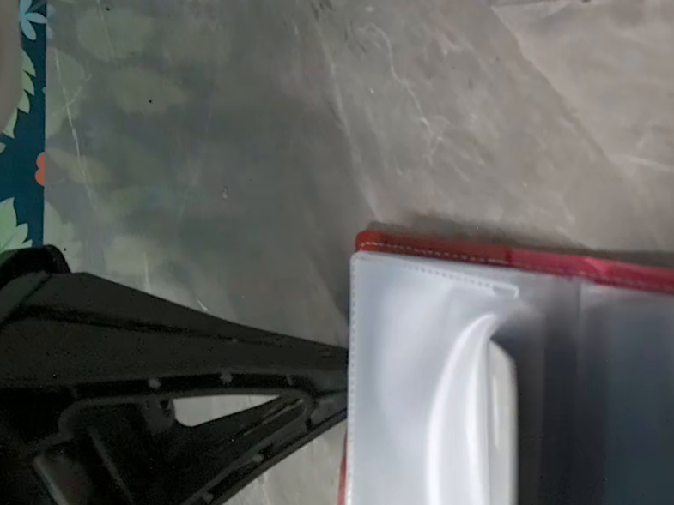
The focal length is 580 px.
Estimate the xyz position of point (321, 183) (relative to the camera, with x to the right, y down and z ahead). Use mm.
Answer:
(-3, -20, 191)

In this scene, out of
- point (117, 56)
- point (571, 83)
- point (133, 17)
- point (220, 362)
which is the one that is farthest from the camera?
point (117, 56)

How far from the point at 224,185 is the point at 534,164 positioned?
0.534 ft

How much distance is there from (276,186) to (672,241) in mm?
150

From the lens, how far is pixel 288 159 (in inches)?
8.21

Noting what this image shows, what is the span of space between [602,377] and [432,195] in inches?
2.45

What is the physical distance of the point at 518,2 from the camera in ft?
0.391

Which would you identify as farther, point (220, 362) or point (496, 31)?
point (220, 362)

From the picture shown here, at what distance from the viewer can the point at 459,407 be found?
127mm

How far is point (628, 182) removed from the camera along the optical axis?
0.314ft

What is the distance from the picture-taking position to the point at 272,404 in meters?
0.171

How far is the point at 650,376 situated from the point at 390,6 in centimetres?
11.3

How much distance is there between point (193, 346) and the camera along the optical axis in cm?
15.8

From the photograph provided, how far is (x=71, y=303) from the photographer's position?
6.65 inches

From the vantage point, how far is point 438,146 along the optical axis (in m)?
0.142

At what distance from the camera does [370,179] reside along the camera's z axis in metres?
0.167

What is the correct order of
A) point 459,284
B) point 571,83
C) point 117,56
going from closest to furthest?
point 571,83 → point 459,284 → point 117,56

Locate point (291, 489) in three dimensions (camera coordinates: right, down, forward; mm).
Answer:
(-14, 79, 213)

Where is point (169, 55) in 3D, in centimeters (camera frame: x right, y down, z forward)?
(-7.2, -8.5, 30.9)

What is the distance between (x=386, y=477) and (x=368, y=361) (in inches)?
1.10

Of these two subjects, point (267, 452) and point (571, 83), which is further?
point (267, 452)

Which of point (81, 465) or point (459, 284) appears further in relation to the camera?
point (81, 465)

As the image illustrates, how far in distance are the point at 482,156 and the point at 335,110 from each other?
0.066 metres
